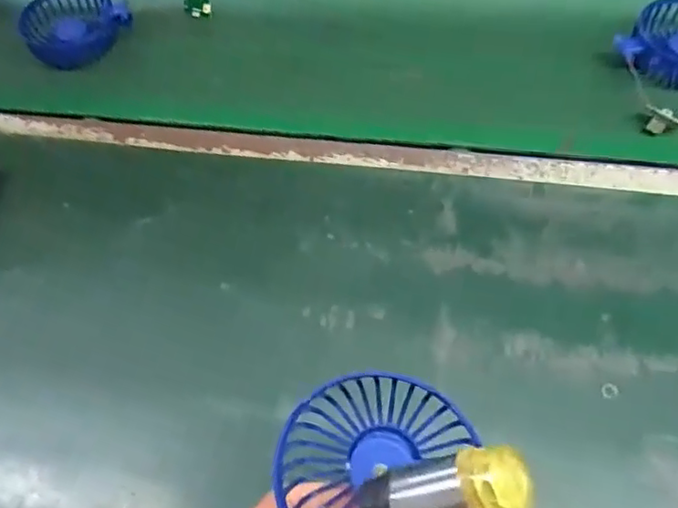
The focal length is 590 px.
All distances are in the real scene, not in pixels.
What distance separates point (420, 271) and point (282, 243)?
0.338ft

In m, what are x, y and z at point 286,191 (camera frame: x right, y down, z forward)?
(-0.042, -0.050, 0.459)

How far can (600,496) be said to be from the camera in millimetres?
352

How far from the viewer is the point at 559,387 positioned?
38.1cm

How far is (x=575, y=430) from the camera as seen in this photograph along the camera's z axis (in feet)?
1.21

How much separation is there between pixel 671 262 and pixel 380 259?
19.7cm

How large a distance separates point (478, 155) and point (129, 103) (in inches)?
15.97

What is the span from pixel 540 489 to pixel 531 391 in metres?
0.06

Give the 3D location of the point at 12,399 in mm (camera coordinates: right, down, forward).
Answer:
(-216, 97, 370)

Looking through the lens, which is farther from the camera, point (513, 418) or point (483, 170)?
point (483, 170)

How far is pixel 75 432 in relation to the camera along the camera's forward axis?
358 mm

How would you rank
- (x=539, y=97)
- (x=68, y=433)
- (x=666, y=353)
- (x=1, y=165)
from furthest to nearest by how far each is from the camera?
1. (x=539, y=97)
2. (x=1, y=165)
3. (x=666, y=353)
4. (x=68, y=433)

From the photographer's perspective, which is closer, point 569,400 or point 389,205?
point 569,400

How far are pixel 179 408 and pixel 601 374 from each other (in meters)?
0.27

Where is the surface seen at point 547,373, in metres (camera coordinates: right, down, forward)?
(0.131, 0.075, 0.386)

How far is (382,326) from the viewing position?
407 mm

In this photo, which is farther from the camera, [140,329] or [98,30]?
[98,30]

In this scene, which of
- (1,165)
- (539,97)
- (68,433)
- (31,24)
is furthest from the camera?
(539,97)

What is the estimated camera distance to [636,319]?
40.6 cm

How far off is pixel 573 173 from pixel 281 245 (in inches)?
9.06

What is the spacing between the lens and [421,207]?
1.472 ft

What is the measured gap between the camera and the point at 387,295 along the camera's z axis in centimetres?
42.1

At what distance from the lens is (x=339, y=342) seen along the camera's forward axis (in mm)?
398
